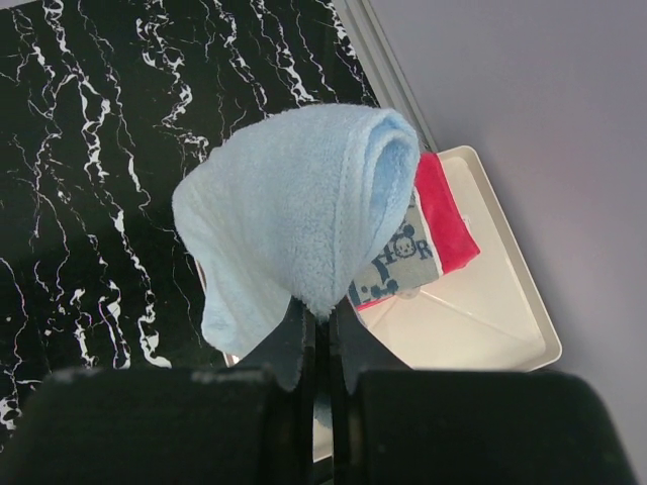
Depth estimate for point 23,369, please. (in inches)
Maybe 18.2 in.

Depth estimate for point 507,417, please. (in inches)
Maybe 1.2 in.

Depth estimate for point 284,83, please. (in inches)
Maybe 21.9 in.

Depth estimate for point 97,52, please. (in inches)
Maybe 21.3 in.

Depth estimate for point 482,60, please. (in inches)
Maybe 17.6 in.

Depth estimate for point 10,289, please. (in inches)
Maybe 18.7 in.

